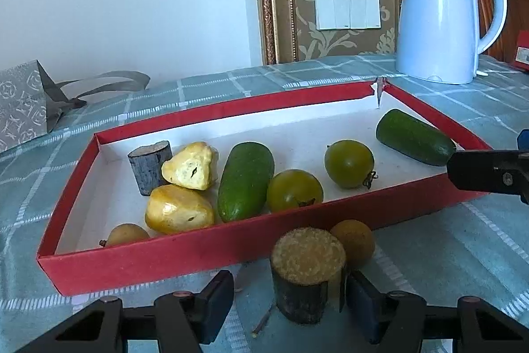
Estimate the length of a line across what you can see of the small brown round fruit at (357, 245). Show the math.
Real span ≈ 2.4 cm
Edge pixels: (344, 220), (367, 262)
Span in pixels = sqrt((367 - 344)^2 + (262 - 220)^2) = 48 px
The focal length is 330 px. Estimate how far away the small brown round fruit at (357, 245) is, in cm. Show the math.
Distance from the camera = focal length * real span / span in pixels = 330 * 2.4 / 48 = 16.5 cm
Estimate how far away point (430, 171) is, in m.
0.256
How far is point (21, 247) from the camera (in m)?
0.198
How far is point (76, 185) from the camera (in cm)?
22.3
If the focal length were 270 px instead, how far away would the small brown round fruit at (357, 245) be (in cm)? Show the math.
Distance from the camera = focal length * real span / span in pixels = 270 * 2.4 / 48 = 13.5 cm
